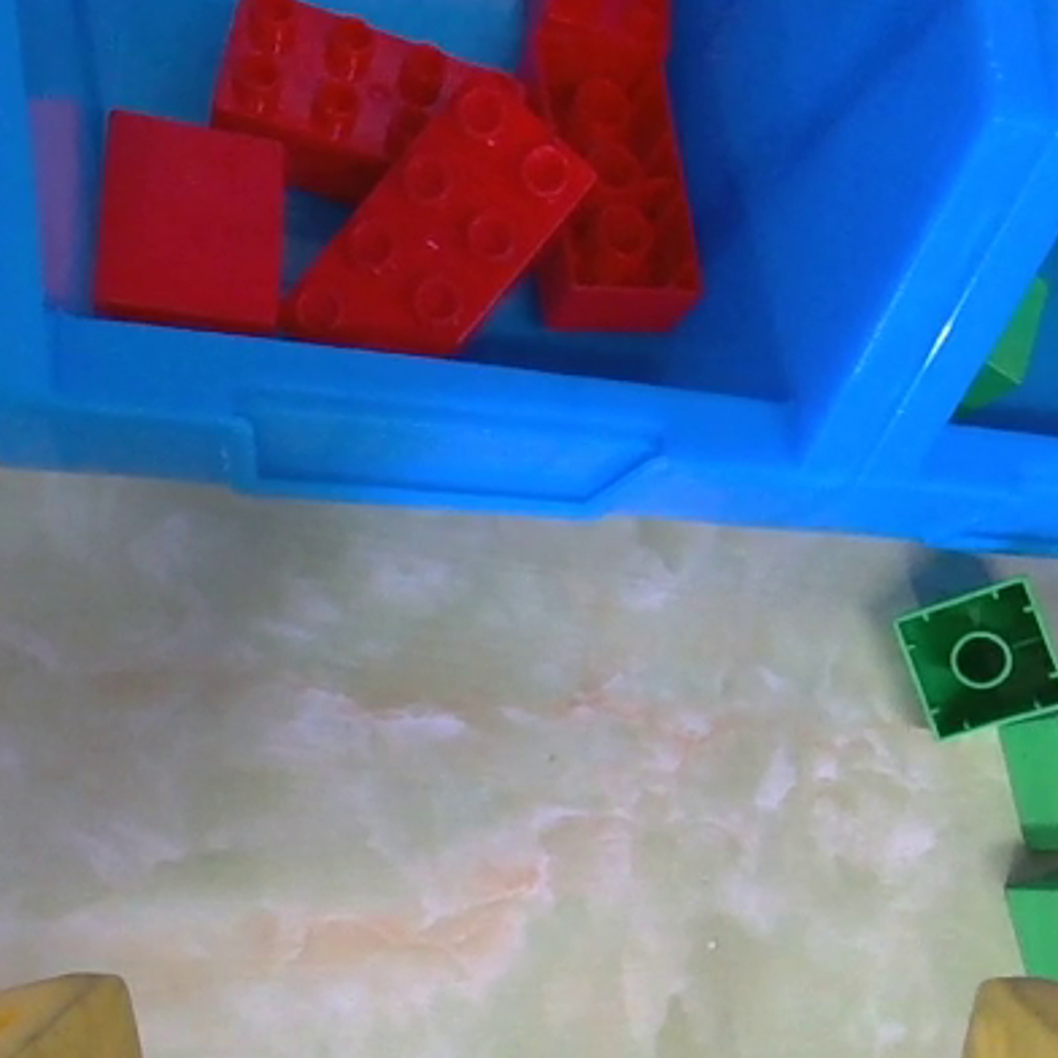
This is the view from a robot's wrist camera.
Question: Should the camera pan right to bring the small green cube brick @ (978, 649) to the centre of the shot?
Answer: yes

Question: If a printer prints this photo starting from its bottom edge, which of the small green cube brick @ (978, 649) or the small red hollow plastic brick @ (487, 187) gets printed first?
Answer: the small green cube brick

Question: A vertical partition drawn in the image halfway between the small green cube brick @ (978, 649) and the small red hollow plastic brick @ (487, 187) splits the picture in two. Which part holds the small green cube brick @ (978, 649): left or right?
Answer: right

